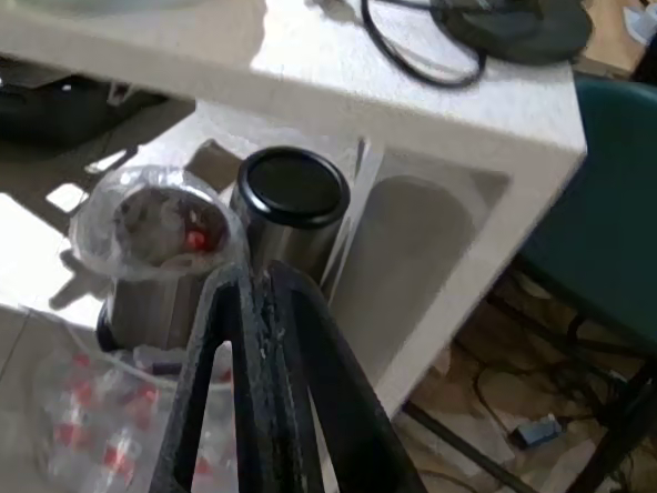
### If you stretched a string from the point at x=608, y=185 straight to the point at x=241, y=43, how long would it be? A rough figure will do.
44 centimetres

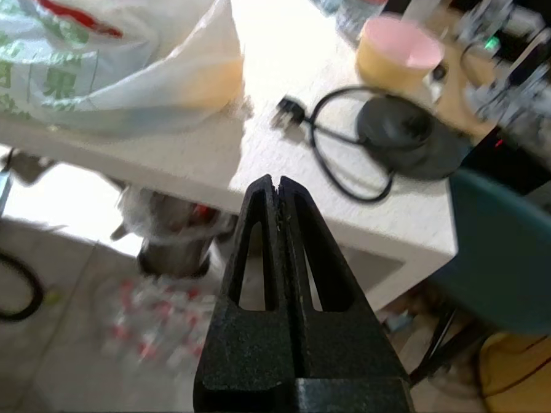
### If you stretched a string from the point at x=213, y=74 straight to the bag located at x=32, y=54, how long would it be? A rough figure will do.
15 centimetres

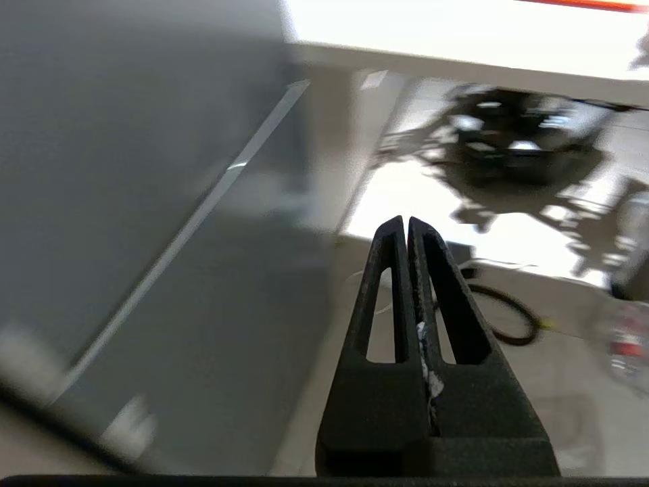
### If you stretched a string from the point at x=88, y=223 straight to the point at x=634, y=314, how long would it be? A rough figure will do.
137 centimetres

